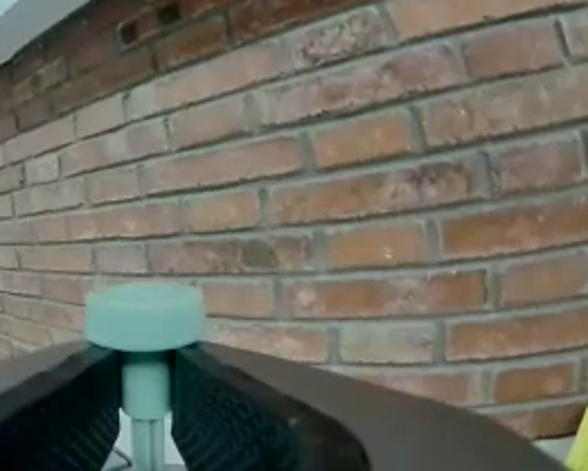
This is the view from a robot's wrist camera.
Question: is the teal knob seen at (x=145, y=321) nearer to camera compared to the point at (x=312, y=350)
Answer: yes

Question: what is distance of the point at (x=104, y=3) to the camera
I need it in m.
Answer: ~0.401m

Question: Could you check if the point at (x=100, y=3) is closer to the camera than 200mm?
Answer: no

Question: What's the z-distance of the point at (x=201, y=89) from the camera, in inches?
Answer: ~16.0in

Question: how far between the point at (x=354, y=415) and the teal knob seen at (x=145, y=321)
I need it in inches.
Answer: ~2.4in

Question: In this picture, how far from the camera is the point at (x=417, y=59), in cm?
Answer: ~35.4cm

